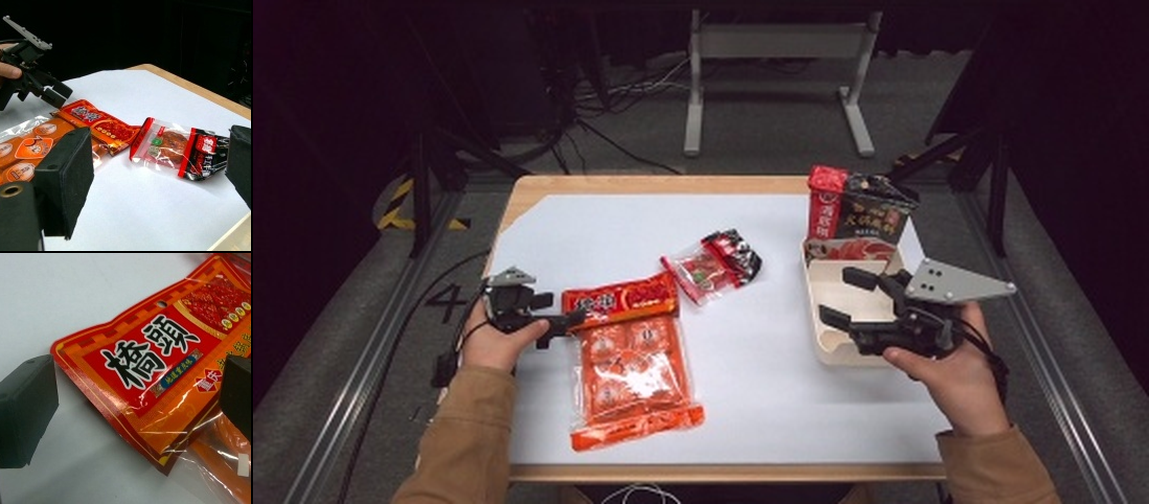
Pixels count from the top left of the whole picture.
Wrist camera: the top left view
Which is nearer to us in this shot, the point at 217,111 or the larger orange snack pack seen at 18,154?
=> In the comparison between the point at 217,111 and the larger orange snack pack seen at 18,154, the closer to the camera is the larger orange snack pack seen at 18,154.
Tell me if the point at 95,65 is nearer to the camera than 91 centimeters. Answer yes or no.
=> No
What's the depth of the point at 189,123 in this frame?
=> The point at 189,123 appears at a camera distance of 44.6 centimeters.
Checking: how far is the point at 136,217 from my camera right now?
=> The point at 136,217 appears at a camera distance of 28.4 centimeters.
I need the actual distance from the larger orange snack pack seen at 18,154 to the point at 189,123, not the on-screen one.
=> Going straight from the larger orange snack pack seen at 18,154 to the point at 189,123 covers 30.8 centimeters.
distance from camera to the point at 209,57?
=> The point at 209,57 appears at a camera distance of 159.9 centimeters.
